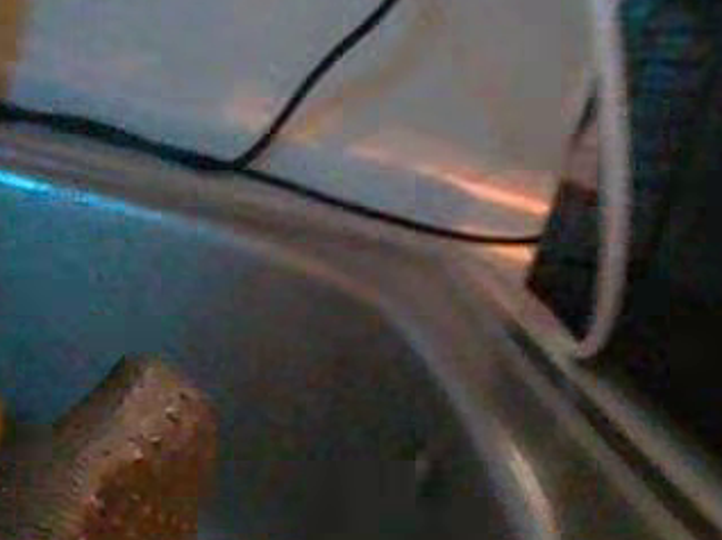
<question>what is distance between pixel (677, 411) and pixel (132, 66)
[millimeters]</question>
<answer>356 millimeters.</answer>
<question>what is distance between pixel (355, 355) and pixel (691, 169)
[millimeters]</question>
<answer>164 millimeters.</answer>
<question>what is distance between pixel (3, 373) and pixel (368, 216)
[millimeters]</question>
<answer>223 millimeters.</answer>
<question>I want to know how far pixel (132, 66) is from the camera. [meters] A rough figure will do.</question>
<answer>0.53 meters.</answer>
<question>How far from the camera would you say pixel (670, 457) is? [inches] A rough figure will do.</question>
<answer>12 inches.</answer>
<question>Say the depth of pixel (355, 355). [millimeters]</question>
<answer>410 millimeters.</answer>
